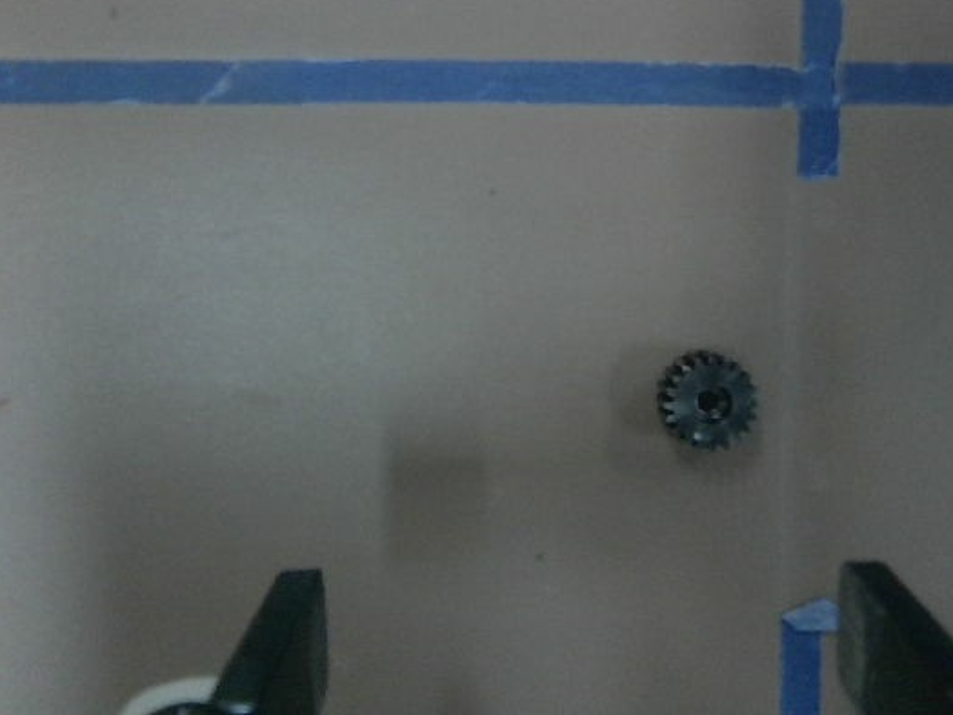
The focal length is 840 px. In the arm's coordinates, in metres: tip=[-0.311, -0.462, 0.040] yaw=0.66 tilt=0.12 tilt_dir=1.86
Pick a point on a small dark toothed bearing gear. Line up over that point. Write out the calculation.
Small dark toothed bearing gear: at (706, 397)
Where the gripper would land: (557, 524)
Offset right in the picture ≈ 0.035 m
Offset up in the picture ≈ 0.030 m
Picture right, in the arm's axes = (cos(yaw), sin(yaw)) = (cos(0.66), sin(0.66)) = (0.790, 0.613)
Picture up, in the arm's axes = (-sin(yaw), cos(yaw)) = (-0.613, 0.790)
Move = offset right * picture right + offset up * picture up = 0.035 * (0.790, 0.613) + 0.030 * (-0.613, 0.790) = (0.009, 0.045) m
New position = tip + move = (-0.311, -0.462) + (0.009, 0.045) = (-0.302, -0.417) m
Length of the move = sqrt(0.009^2 + 0.045^2) = 0.046 m
Lined up to begin with (within 0.02 m)? 0.046 >= 0.02, so no
